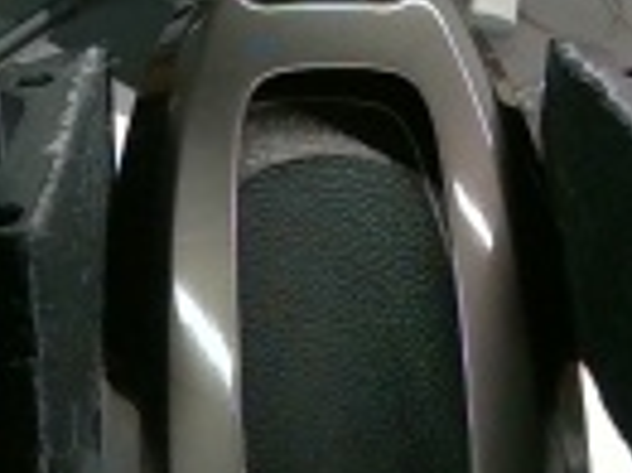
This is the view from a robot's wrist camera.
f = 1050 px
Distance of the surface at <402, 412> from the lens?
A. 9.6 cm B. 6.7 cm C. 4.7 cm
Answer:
A
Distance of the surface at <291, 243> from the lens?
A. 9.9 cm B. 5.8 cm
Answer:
A
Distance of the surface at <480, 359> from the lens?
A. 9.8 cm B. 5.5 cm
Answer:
A
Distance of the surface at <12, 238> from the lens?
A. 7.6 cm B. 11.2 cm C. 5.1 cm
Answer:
A
